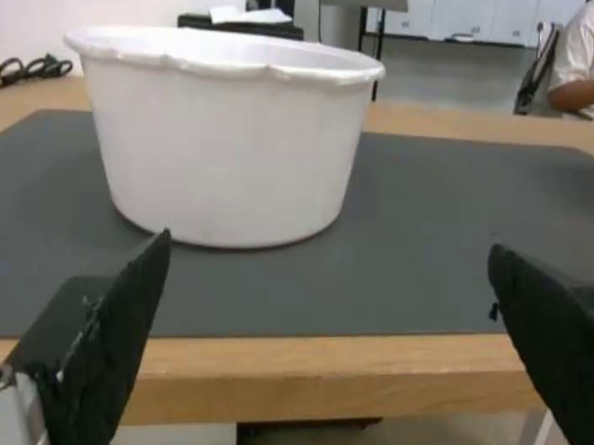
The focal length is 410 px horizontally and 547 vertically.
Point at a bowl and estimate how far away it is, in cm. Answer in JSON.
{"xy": [223, 131], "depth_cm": 24.6}
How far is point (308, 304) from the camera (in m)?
0.254
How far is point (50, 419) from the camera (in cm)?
7.8
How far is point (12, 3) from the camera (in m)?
0.703
